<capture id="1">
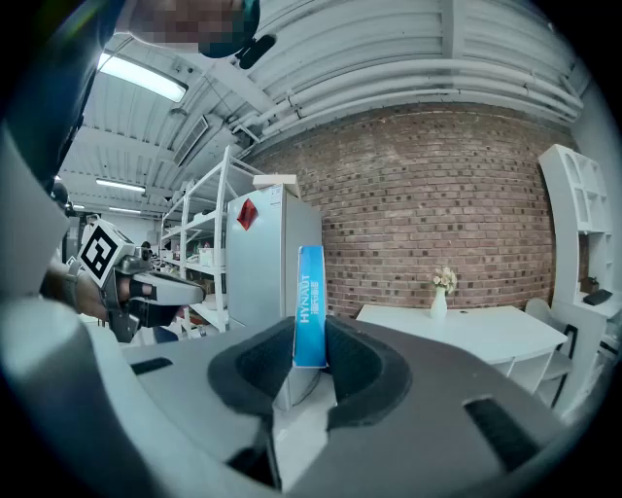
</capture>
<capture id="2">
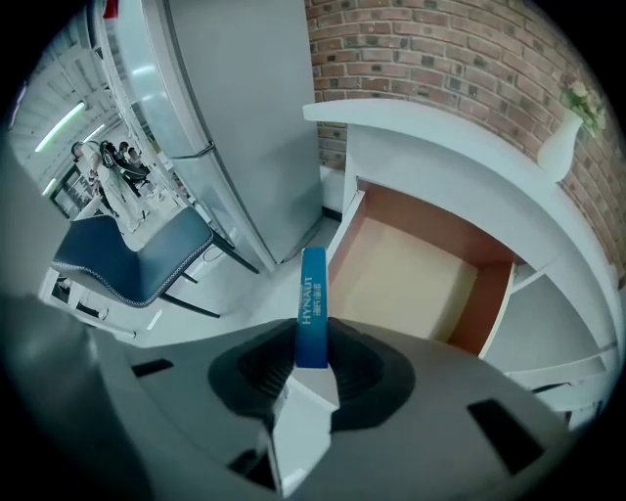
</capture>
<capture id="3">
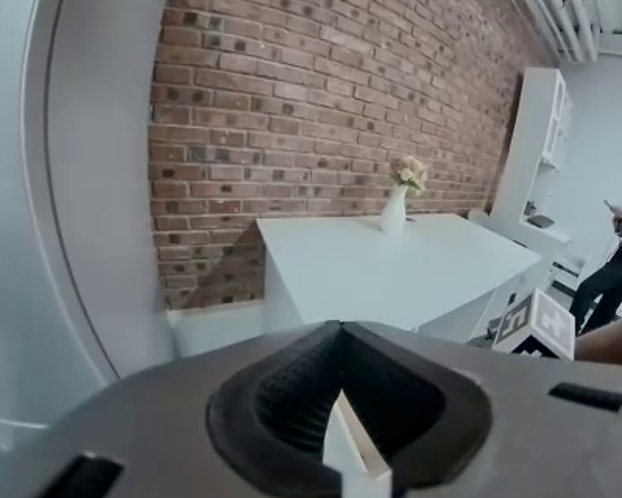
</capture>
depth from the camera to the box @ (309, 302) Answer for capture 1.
4.3 inches.
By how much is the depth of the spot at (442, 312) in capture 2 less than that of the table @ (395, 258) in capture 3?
21.0 inches.
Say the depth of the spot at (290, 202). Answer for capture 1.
32.1 inches.
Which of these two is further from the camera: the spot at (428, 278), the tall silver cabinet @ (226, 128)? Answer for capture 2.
The tall silver cabinet @ (226, 128).
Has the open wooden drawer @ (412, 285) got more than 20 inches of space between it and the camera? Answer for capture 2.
No.
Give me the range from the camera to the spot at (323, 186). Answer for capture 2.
34.8 inches.
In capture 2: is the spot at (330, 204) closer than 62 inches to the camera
Yes.
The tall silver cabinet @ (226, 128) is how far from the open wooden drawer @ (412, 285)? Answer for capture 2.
22.4 inches.
